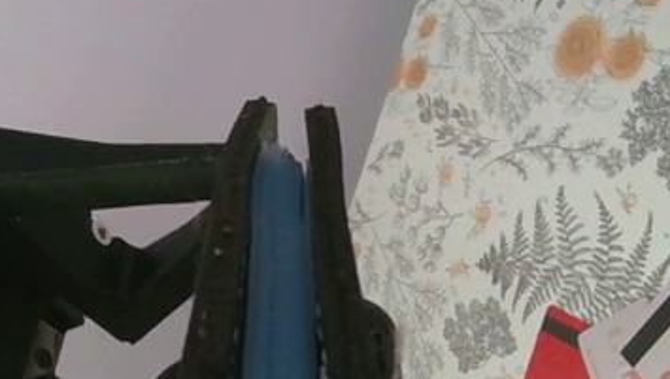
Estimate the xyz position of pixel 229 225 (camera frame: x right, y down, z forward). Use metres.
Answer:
(-0.012, 0.004, 0.090)

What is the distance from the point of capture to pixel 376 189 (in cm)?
71.5

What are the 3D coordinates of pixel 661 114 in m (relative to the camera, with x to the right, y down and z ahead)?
(0.187, -0.042, 0.482)

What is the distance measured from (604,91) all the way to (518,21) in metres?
0.107

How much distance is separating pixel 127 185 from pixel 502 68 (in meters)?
0.483

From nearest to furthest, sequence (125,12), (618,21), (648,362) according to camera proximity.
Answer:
(648,362) → (618,21) → (125,12)

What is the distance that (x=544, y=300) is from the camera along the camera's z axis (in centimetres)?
52.8

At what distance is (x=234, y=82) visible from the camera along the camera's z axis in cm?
72.0

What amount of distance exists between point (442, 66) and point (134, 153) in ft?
1.742

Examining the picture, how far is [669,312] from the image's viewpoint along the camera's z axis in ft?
1.469

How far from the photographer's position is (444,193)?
636mm

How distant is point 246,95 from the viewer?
0.730 metres

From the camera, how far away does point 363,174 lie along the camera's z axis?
0.740 m

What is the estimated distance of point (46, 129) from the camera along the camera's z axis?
66.0 centimetres

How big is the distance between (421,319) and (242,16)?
29.9cm

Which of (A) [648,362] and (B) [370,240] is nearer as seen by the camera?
(A) [648,362]

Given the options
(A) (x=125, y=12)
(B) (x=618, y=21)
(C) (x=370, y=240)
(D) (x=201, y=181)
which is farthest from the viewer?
(C) (x=370, y=240)

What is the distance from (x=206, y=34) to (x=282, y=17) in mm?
70

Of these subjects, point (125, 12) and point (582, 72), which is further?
point (125, 12)

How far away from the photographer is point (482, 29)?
0.636 m

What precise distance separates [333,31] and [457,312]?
29.2 centimetres

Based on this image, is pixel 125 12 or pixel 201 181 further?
pixel 125 12

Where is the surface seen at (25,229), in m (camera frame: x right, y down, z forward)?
(-0.068, 0.009, 0.173)
